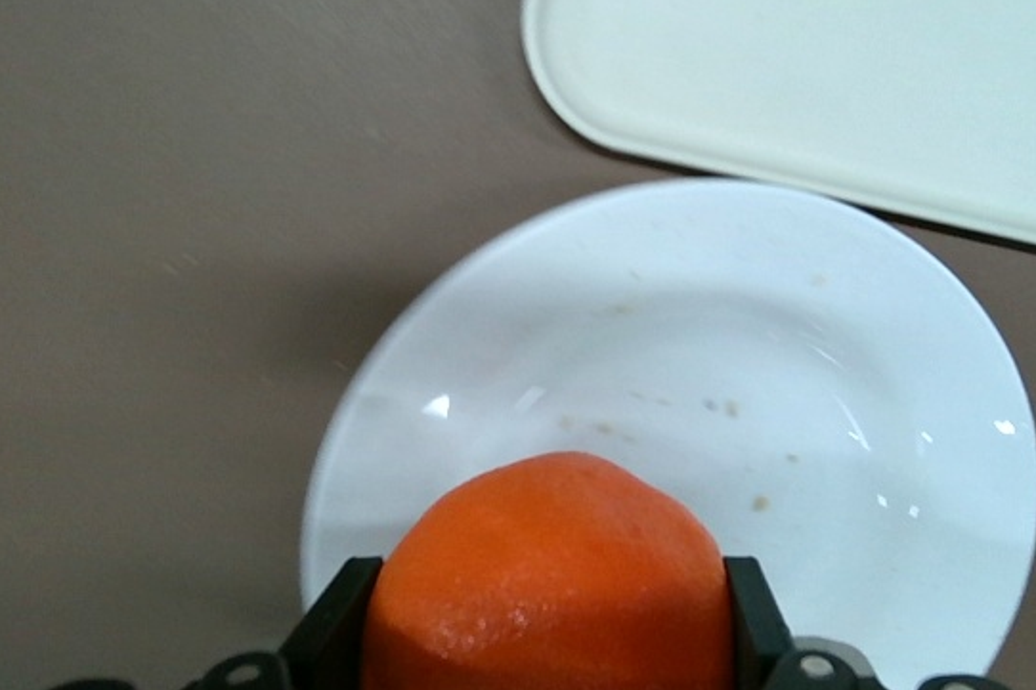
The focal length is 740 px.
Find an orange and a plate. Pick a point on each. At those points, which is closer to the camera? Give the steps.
Orange: at (551, 622), depth ≈ 12.5 cm
Plate: at (742, 341), depth ≈ 24.2 cm
Comparison: 12.5 < 24.2
Answer: orange
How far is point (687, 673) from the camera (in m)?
0.129
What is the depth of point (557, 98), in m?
0.216
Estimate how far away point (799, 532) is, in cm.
26.0
